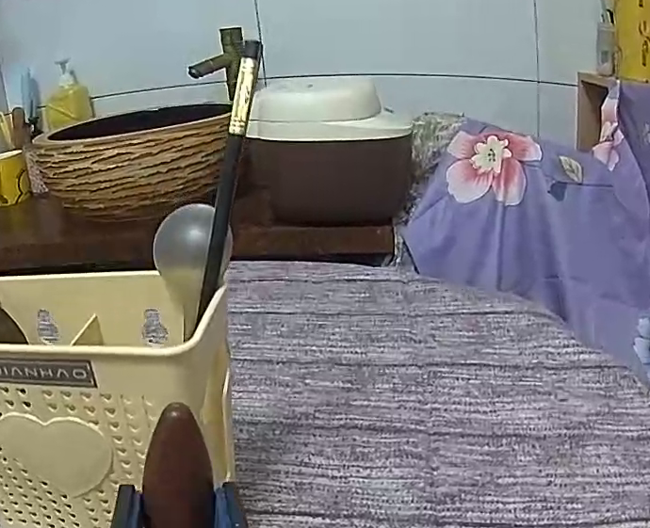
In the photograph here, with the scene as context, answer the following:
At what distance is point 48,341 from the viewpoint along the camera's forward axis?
0.280 meters

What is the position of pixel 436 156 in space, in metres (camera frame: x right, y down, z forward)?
(0.175, -0.165, 0.868)

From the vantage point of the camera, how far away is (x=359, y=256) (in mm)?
826

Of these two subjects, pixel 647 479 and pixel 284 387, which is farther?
pixel 284 387

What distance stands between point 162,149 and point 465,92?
70.0 cm

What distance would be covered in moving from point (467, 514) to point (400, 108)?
1.023 metres

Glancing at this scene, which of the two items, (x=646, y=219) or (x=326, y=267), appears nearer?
(x=326, y=267)

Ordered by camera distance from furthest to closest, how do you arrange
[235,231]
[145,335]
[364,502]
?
[235,231], [364,502], [145,335]

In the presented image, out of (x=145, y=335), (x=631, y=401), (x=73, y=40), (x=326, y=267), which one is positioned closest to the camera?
(x=145, y=335)

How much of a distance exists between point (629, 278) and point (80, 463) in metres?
0.841

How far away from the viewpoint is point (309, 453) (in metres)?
0.368

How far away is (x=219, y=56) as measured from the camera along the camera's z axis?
3.489 feet

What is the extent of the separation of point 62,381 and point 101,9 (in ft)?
3.764

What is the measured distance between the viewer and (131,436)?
21.4 centimetres

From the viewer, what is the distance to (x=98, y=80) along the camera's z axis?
3.831 ft

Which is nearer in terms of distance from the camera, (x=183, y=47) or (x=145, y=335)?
(x=145, y=335)

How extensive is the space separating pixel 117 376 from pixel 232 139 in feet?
0.353

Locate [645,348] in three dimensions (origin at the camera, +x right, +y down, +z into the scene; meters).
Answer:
(0.508, 0.105, 0.797)

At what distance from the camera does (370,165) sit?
76.2 centimetres

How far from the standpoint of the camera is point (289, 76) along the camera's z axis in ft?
3.892

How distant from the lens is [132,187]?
32.55 inches

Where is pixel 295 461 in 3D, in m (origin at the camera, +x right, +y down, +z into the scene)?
(-0.017, 0.127, 0.361)

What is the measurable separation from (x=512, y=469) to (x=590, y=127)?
1050 millimetres
